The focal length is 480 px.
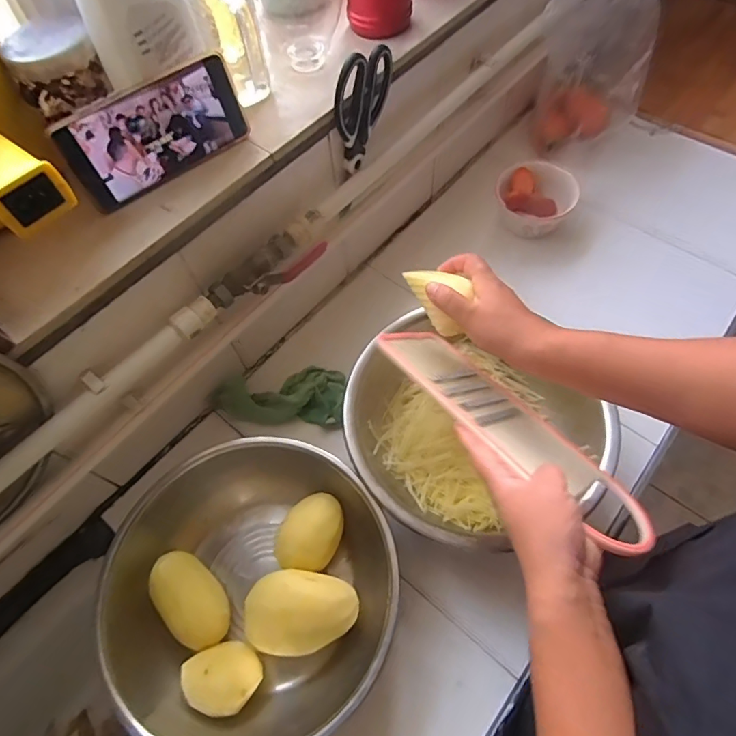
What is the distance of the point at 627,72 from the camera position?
27.32 inches

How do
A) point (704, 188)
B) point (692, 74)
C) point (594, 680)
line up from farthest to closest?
point (692, 74) > point (704, 188) > point (594, 680)

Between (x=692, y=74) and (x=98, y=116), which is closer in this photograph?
(x=98, y=116)

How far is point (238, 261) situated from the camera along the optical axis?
0.50 m

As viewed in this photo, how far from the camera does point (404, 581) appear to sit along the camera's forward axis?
50.2cm

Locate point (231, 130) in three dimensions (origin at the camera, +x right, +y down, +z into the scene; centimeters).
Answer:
(-13.0, -22.6, 45.9)

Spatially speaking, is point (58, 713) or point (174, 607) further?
point (58, 713)

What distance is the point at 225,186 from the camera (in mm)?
444

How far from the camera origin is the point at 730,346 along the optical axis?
31.8 cm

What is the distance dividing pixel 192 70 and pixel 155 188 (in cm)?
10.5

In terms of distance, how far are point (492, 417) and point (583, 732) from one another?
8.71 inches

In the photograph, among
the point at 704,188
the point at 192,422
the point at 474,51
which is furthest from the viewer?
the point at 704,188

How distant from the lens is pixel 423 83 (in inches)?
25.89

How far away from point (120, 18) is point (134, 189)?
0.13 m

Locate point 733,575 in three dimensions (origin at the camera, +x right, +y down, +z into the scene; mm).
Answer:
(208, 118, 274)

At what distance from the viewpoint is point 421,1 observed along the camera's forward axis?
22.36 inches

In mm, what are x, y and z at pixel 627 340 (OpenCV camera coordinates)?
(190, -20, 354)

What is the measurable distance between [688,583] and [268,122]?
523 millimetres

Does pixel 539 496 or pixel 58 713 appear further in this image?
pixel 58 713

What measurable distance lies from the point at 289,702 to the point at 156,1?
0.61 meters

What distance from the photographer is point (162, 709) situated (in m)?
0.41

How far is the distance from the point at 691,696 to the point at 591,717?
0.242 feet

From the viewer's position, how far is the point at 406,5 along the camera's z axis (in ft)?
1.75
